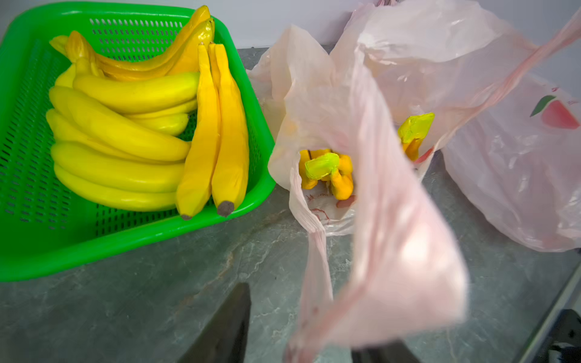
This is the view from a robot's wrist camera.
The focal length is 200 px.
> Find out if pixel <221, 316> is farther than 4.1 cm from the camera
Yes.
> What depth would a depth sensor at the camera report for pixel <253, 125>?
It's about 26.2 cm away.
> Which is further into the scene, pixel <504, 334> or pixel <476, 232>?
Looks like pixel <476, 232>.
> How far is pixel <515, 210> from where the picture was taken?
Roughly 32.3 cm.
> How distant is pixel <476, 232> from pixel <515, 210>?
Looks like 6.5 cm.
